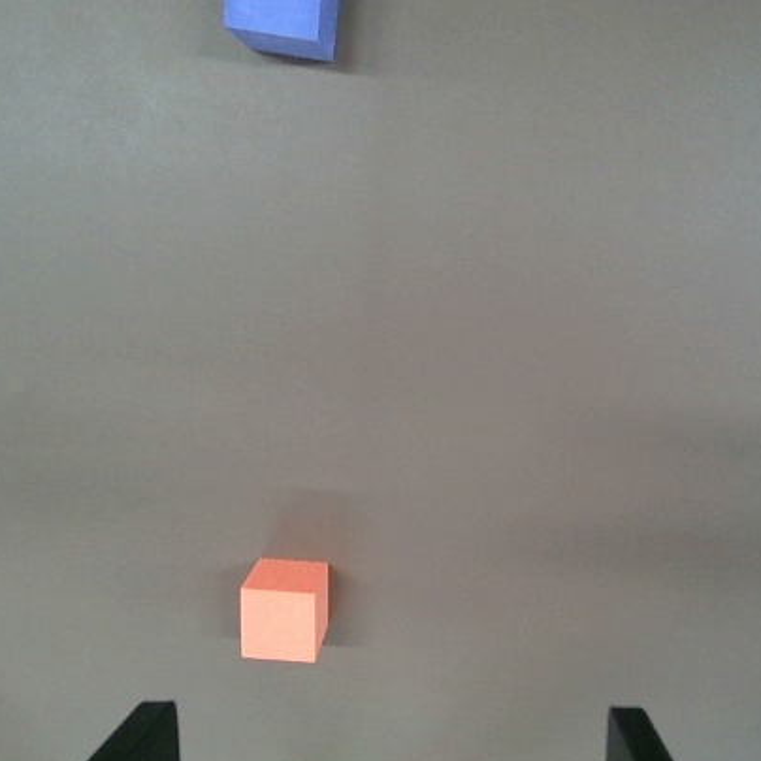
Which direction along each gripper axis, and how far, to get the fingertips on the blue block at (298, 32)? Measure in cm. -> 8.0 centimetres to the left; 28.9 centimetres up; 32.7 centimetres forward
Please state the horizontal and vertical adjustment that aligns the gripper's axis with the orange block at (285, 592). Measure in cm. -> 11.5 centimetres to the left; 9.8 centimetres down
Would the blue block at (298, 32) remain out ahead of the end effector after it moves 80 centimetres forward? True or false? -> False
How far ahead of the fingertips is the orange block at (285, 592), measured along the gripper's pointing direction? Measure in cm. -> 41.1 centimetres
